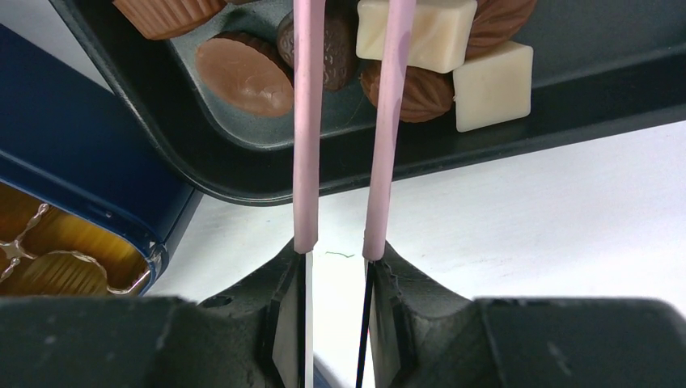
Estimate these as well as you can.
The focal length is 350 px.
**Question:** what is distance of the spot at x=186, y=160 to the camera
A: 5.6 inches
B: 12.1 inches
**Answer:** A

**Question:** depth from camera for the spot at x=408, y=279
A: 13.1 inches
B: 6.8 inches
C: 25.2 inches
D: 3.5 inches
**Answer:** D

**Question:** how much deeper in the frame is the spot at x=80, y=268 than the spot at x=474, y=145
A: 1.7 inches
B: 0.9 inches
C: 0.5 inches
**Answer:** A

